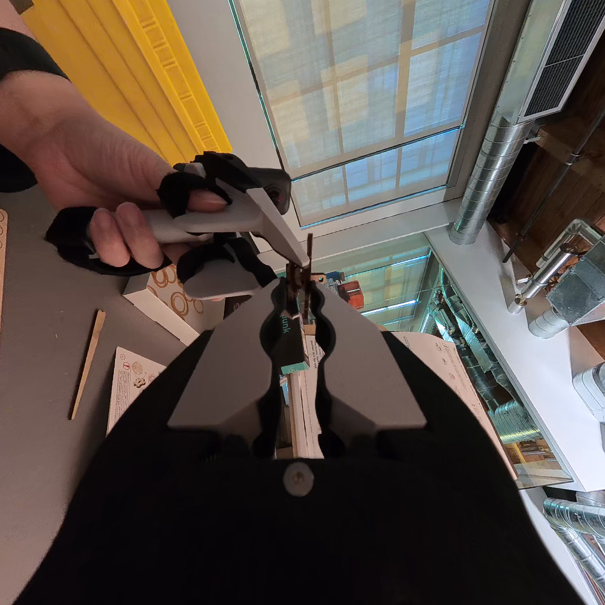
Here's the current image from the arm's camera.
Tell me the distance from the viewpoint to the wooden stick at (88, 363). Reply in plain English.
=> The estimated depth of the wooden stick at (88, 363) from the camera is 0.24 metres.
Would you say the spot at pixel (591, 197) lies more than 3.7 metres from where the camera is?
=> no
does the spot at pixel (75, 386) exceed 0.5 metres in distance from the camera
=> no
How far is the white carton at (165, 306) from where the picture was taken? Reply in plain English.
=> The white carton at (165, 306) appears at a camera distance of 0.32 metres.
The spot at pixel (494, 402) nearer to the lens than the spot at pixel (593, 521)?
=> no
